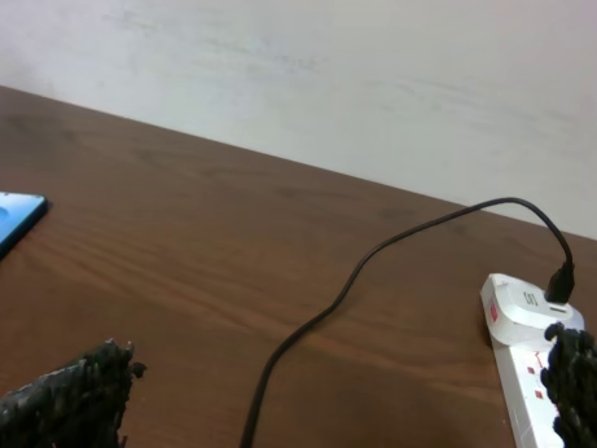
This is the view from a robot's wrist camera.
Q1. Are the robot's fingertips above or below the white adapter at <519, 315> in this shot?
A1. below

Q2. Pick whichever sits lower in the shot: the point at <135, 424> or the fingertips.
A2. the point at <135, 424>

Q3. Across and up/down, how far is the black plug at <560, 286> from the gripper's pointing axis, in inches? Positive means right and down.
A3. (7.2, 4.4)

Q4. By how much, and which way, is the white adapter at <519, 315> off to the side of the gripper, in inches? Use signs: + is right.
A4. 5.8

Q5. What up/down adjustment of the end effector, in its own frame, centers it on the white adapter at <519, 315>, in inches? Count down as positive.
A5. 4.9

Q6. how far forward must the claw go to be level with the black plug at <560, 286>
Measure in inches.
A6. 8.3

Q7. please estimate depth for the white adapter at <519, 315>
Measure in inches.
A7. 12.6

